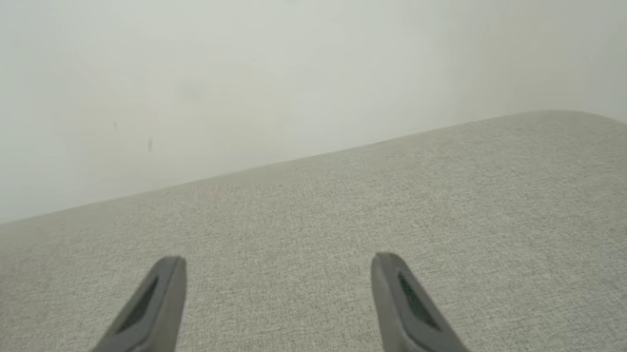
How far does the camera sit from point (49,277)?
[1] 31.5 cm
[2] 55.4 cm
1
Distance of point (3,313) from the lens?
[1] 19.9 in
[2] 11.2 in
2
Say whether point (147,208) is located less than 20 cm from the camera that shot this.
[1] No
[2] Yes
1
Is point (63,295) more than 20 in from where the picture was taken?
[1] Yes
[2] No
2
